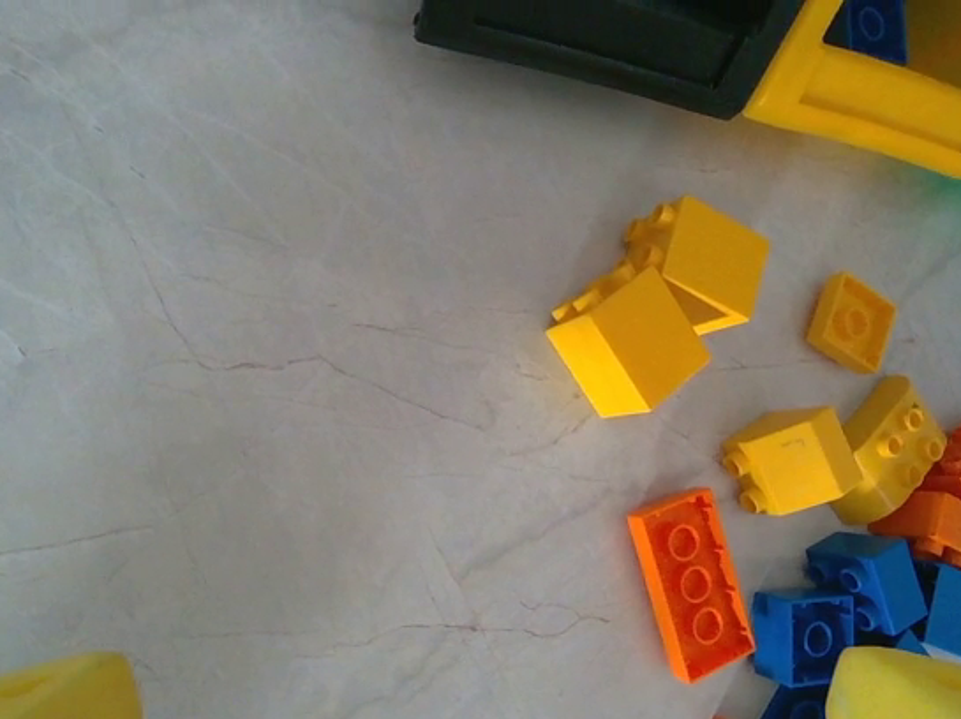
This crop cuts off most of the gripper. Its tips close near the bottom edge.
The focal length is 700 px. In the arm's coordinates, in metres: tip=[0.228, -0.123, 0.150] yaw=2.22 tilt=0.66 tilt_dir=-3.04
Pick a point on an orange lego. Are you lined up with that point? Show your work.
Orange lego: at (676, 533)
Spot straight below the gripper: (321, 577)
Error right in the picture ≈ 0.125 m
Error up in the picture ≈ 0.011 m
Picture right, in the arm's axes = (cos(yaw), sin(yaw)) = (cos(2.22), sin(2.22)) = (-0.605, 0.797)
Picture up, in the arm's axes = (-sin(yaw), cos(yaw)) = (-0.797, -0.605)
Move = error right × picture right + error up × picture up = 0.125 × (-0.605, 0.797) + 0.011 × (-0.797, -0.605) = (-0.084, 0.093) m
Target = tip + move = (0.228, -0.123) + (-0.084, 0.093) = (0.144, -0.030) m
Length of the move = √((-0.084)² + 0.093²) = 0.125 m
Lined up (within 0.02 m)? 0.125 ≥ 0.02, so no
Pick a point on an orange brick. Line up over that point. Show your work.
Orange brick: at (951, 529)
Spot straight below the gripper: (321, 577)
Error right in the picture ≈ 0.237 m
Error up in the picture ≈ 0.010 m
Picture right, in the arm's axes = (cos(yaw), sin(yaw)) = (cos(2.22), sin(2.22)) = (-0.605, 0.797)
Picture up, in the arm's axes = (-sin(yaw), cos(yaw)) = (-0.797, -0.605)
Move = error right × picture right + error up × picture up = 0.237 × (-0.605, 0.797) + 0.010 × (-0.797, -0.605) = (-0.151, 0.183) m
Target = tip + move = (0.228, -0.123) + (-0.151, 0.183) = (0.077, 0.060) m
Length of the move = √((-0.151)² + 0.183²) = 0.237 m
Lined up to begin with (within 0.02 m)? 0.237 ≥ 0.02, so no
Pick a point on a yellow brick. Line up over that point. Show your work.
Yellow brick: at (790, 459)
Spot straight below the gripper: (321, 577)
Error right in the picture ≈ 0.165 m
Error up in the picture ≈ 0.037 m
Picture right, in the arm's axes = (cos(yaw), sin(yaw)) = (cos(2.22), sin(2.22)) = (-0.605, 0.797)
Picture up, in the arm's axes = (-sin(yaw), cos(yaw)) = (-0.797, -0.605)
Move = error right × picture right + error up × picture up = 0.165 × (-0.605, 0.797) + 0.037 × (-0.797, -0.605) = (-0.129, 0.109) m
Target = tip + move = (0.228, -0.123) + (-0.129, 0.109) = (0.099, -0.014) m
Length of the move = √((-0.129)² + 0.109²) = 0.169 m
Lined up to begin with (within 0.02 m)? 0.169 ≥ 0.02, so no
